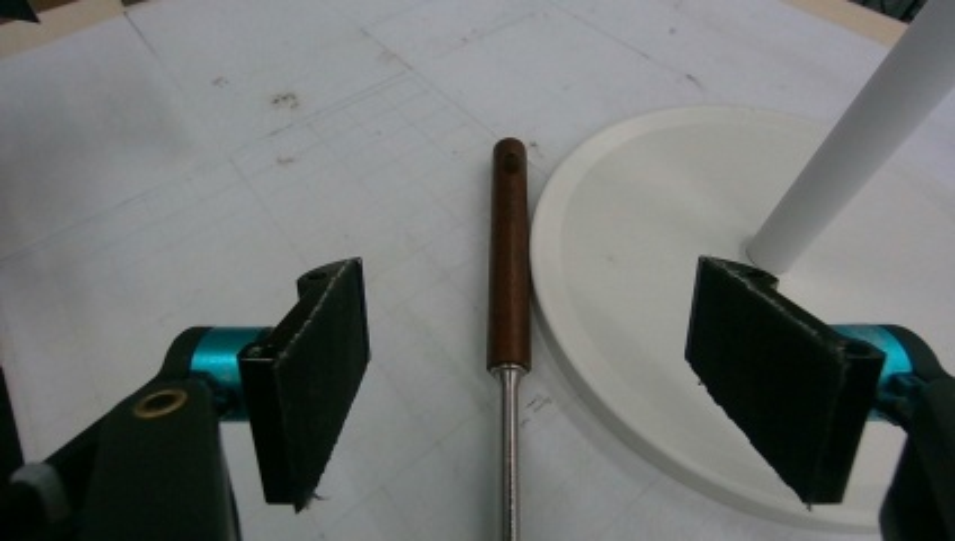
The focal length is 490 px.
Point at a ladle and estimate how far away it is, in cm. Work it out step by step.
Pixel: (510, 282)
Opposite edges: (487, 339), (530, 339)
Size in pixels = 530 - 487 = 43 px
Actual size: about 1.7 cm
Depth = focal length * actual size / size in pixels = 490 * 1.7 / 43 = 19.4 cm
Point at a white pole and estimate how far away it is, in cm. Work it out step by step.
Pixel: (868, 122)
Opposite edges: (839, 121), (888, 158)
Size in pixels = sqrt((888 - 839)^2 + (158 - 121)^2) = 61 px
Actual size: about 1.9 cm
Depth = focal length * actual size / size in pixels = 490 * 1.9 / 61 = 15.3 cm
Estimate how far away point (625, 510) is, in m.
0.165
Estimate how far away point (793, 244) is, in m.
0.191
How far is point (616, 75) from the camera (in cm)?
30.7
